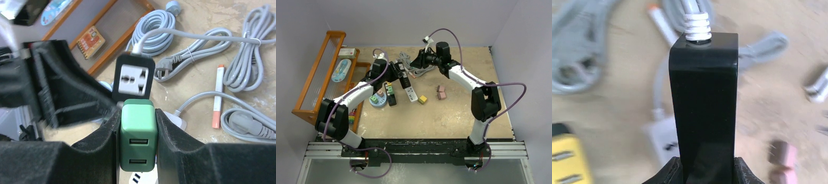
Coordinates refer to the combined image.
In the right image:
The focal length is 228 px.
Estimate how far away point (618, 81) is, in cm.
24.8
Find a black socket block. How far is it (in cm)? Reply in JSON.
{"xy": [704, 100], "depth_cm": 10.8}
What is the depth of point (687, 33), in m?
0.11
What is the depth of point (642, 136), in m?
0.27
